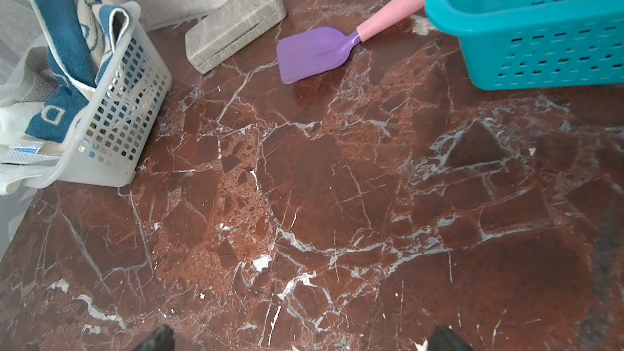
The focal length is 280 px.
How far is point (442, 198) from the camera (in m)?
0.233
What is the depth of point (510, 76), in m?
0.215
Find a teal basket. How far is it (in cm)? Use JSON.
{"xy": [563, 10], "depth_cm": 14.2}
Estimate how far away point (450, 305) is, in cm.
20.5
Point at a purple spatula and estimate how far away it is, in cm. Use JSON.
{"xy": [315, 51], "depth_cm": 33.1}
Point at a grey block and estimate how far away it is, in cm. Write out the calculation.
Pixel: (253, 10)
Edges: (221, 6), (247, 43)
Size in pixels = √((247 - 221)² + (43 - 6)²) = 45 px
Actual size ≈ 6.8 cm
Depth = focal length · actual size / size in pixels = 280 · 6.8 / 45 = 42.3 cm
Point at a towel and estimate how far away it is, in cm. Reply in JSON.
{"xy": [84, 23], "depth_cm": 40.0}
